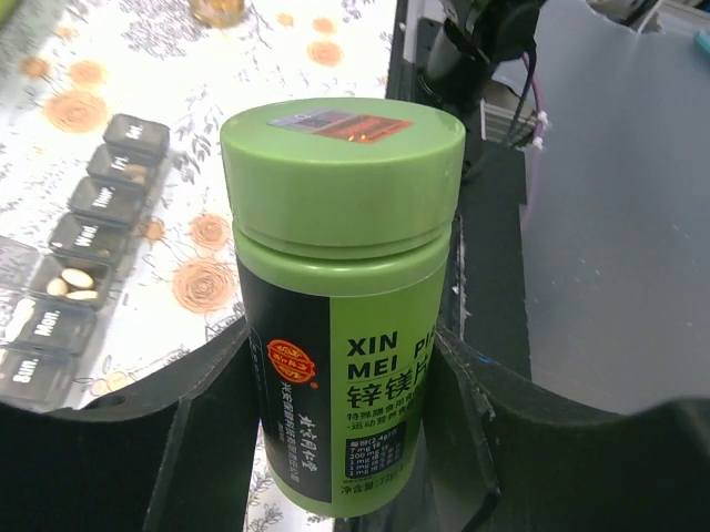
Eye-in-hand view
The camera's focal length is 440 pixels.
Guess how far point (388,172) is from the lens. Tell me briefly. Answer: Maybe 71 mm.
Estimate the distance from the camera to point (395,211). Tell me briefly. Answer: 76 mm from the camera.
Checking: how far is point (63,215) from my camera right now? Tell me briefly. Answer: About 266 mm from the camera.
Which is nearest the camera out of point (231,390) and point (161,456)? Tell me briefly. Answer: It looks like point (161,456) is nearer.
depth from camera for point (214,42)
Tell me briefly. Answer: That's 388 mm.
how far away is point (152,413) from the camera in this shot
Tell me briefly. Answer: 64 mm.
